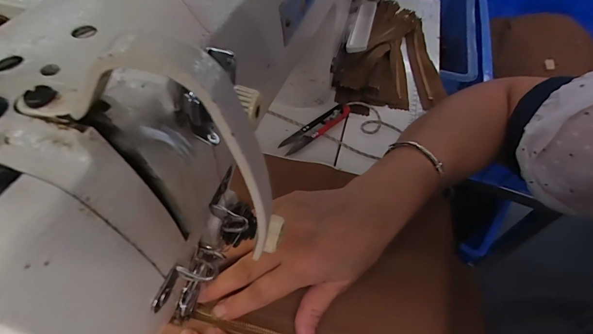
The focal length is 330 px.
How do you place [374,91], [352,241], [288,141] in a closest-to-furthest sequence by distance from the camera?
[352,241] < [288,141] < [374,91]

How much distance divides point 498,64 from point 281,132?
0.571m

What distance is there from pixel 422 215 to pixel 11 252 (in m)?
0.294

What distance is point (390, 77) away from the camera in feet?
1.479

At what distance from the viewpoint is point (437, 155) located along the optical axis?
0.294 metres

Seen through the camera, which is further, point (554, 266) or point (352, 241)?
point (554, 266)

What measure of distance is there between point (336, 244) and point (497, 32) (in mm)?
760

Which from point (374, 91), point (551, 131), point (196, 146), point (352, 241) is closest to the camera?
point (196, 146)

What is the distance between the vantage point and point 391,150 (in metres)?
0.314

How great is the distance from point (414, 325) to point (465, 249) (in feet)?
1.851

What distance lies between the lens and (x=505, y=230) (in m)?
0.740

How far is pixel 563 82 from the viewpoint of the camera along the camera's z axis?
11.83 inches

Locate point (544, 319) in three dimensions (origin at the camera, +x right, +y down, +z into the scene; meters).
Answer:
(0.309, 0.190, 0.409)

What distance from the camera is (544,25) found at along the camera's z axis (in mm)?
755

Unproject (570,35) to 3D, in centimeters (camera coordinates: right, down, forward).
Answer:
(59.2, -28.4, 71.0)

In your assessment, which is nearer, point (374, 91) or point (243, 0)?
point (243, 0)

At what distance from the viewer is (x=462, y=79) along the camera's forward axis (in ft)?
1.871

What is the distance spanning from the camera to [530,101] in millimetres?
308

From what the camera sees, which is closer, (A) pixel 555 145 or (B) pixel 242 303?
(B) pixel 242 303

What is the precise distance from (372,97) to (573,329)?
36.4 cm

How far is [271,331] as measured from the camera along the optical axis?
10.20 inches

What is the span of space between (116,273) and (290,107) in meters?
0.337

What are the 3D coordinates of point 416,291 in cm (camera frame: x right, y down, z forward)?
(10.2, 10.5, 27.8)
